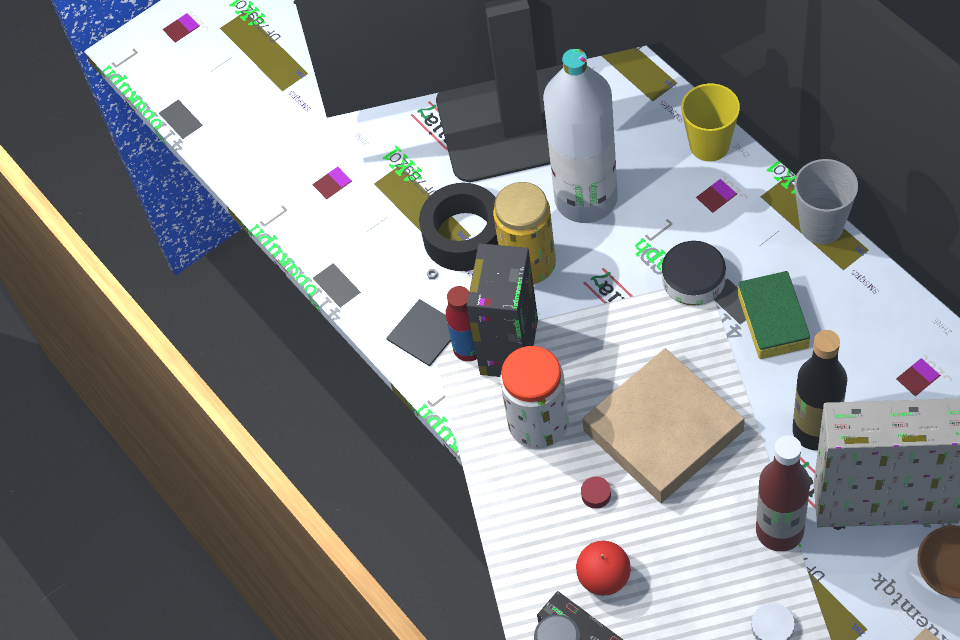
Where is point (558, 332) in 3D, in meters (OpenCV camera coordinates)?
(0.105, 0.017, 2.577)

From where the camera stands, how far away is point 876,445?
220.8cm

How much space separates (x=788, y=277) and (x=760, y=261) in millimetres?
65

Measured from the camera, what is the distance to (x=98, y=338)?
8.095ft

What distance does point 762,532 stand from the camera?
2.371 meters

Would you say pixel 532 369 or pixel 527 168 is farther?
pixel 527 168

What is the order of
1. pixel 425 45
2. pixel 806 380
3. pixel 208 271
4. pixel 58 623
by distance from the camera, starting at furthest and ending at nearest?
pixel 208 271
pixel 58 623
pixel 425 45
pixel 806 380

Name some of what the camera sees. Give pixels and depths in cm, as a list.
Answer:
- cup [710, 120]: 270.1 cm

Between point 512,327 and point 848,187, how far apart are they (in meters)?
0.504

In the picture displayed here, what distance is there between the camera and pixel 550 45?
8.592ft

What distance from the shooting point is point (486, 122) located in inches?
108.27

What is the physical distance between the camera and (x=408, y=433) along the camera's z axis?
3241mm

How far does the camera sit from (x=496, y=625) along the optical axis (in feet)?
10.023

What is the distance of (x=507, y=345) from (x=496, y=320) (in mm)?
63

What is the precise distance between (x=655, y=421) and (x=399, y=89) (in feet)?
1.907

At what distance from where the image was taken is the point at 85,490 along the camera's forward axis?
324.4cm

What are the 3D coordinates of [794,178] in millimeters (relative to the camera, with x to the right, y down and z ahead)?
(434, -195, 2666)

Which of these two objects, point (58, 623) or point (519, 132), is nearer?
point (519, 132)
